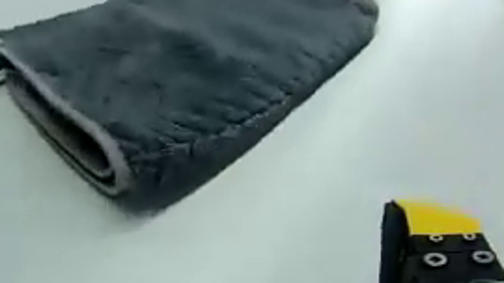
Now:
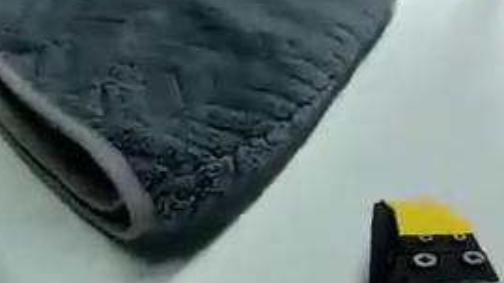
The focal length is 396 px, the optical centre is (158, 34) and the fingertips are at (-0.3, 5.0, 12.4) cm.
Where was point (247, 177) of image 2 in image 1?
[199, 160]
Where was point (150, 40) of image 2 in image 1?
[144, 65]
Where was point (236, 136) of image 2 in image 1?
[194, 132]
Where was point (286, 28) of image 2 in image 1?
[255, 56]
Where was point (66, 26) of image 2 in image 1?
[88, 56]
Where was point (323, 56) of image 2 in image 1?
[283, 78]
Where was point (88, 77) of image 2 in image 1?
[99, 91]
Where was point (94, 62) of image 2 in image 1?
[104, 81]
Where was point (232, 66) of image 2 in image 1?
[203, 83]
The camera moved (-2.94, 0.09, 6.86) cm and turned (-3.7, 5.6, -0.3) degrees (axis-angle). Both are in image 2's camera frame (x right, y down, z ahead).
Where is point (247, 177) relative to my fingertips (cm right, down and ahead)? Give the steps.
In image 1: (199, 160)
Lens distortion: noticeable, but triangulation still works here
Without the rotation = (199, 160) rotated by (3.7, -5.6, 0.3) degrees = (159, 132)
Parallax in x = 159 - 247 = -88 px
Pixels from centre = 159 - 158 = 1 px
Depth = (focal length · move right - pixels from centre · move ahead) / parallax = (396 · (-2.94) - 1 · 6.86) / (-88) = (-1164.24 - 6.86) / (-88) = -1171.1 / (-88) = 13.3 cm
Right of the camera ≈ 3.2 cm
Down from the camera ≈ 5.1 cm
From the fingertips = (right, down, depth) - fingertips = (3.2, 5.1, 13.3) - (-0.3, 5.0, 12.4) = (3.5, 0.1, 0.9) cm
Between the fingers? maybe
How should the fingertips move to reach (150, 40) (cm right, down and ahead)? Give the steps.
In image 1: (144, 65)
Lens distortion: small
Without the rotation = (144, 65) rotated by (3.7, -5.6, 0.3) degrees = (105, 39)
Parallax in x = 105 - 150 = -45 px
Pixels from centre = 105 - 158 = -53 px
Depth = (focal length · move right - pixels from centre · move ahead) / parallax = (396 · (-2.94) - (-53) · 6.86) / (-45) = (-1164.24 - (-363.58)) / (-45) = -800.66 / (-45) = 17.8 cm
Right of the camera = (x - centre x) · depth / focal length = (150 - 158) · 17.8 / 396 = -0.4 cm
Down from the camera = (y - centre y) · depth / focal length = (40 - 34) · 17.8 / 396 = 0.3 cm
From the fingertips = (right, down, depth) - fingertips = (-0.4, 0.3, 17.8) - (-0.3, 5.0, 12.4) = (-0.1, -4.7, 5.4) cm
Between the fingers? no
